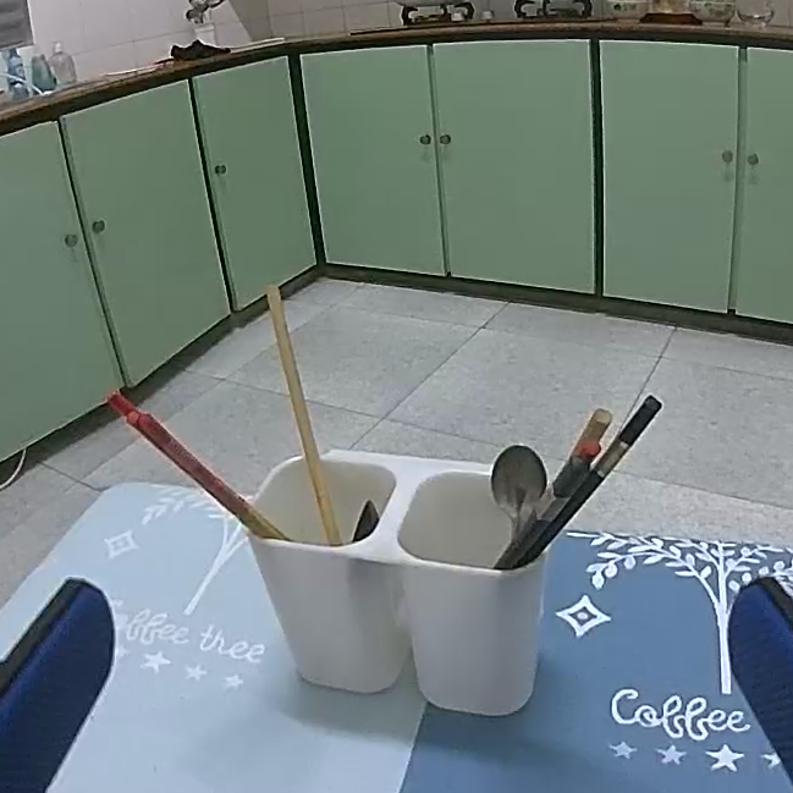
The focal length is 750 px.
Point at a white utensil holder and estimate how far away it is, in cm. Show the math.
Location: (422, 593)
Endpoints: (258, 564), (541, 597)
Size in the image = √((541 − 258)² + (597 − 564)²) = 285 px
Actual size ≈ 14.1 cm
Depth = focal length × actual size ÷ size in the image = 750 × 14.1 ÷ 285 = 37.1 cm
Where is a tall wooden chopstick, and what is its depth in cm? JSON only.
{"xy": [158, 433], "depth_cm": 29.1}
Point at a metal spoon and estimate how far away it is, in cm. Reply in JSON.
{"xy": [517, 477], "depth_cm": 37.0}
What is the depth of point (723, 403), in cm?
158.1
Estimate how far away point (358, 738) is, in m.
0.382
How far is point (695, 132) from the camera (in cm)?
166.3
